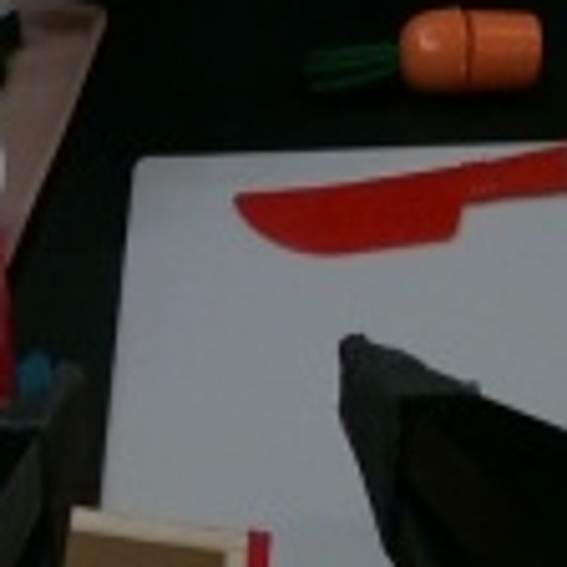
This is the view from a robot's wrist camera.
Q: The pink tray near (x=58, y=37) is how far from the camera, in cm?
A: 48.1 cm
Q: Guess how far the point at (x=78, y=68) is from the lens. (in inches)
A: 18.1 in
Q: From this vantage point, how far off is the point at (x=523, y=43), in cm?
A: 42.3 cm
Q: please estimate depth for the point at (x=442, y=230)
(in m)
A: 0.379 m
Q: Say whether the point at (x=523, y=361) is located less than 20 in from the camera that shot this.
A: yes
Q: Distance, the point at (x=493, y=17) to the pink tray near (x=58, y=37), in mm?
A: 259 mm
